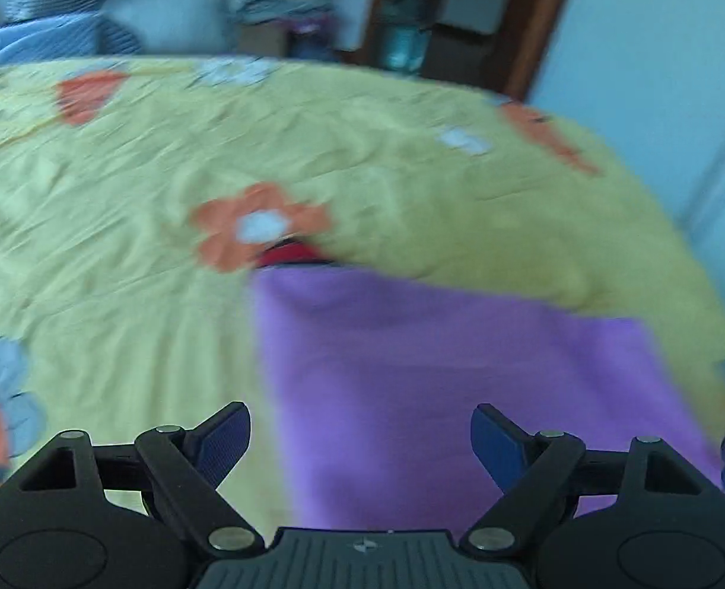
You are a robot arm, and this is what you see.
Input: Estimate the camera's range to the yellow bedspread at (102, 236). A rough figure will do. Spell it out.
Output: twenty-six centimetres
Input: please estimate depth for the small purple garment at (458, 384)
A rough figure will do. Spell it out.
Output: twenty-three centimetres
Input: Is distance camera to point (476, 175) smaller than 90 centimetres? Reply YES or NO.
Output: YES
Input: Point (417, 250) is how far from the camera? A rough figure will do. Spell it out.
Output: thirty-one centimetres
